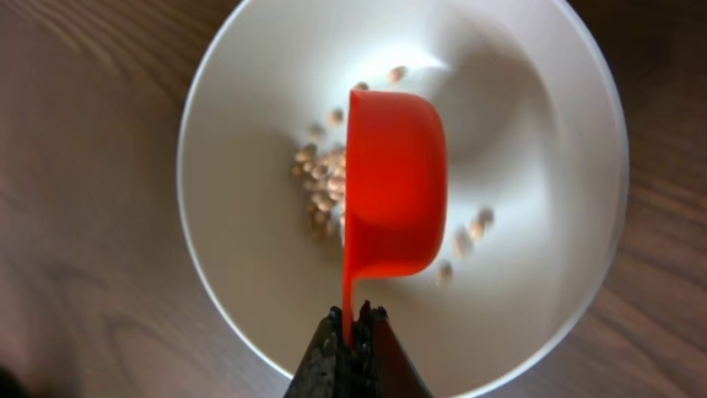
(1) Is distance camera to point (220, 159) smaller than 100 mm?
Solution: no
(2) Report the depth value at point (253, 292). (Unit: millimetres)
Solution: That's 182 mm.
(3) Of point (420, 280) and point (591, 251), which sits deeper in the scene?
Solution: point (420, 280)
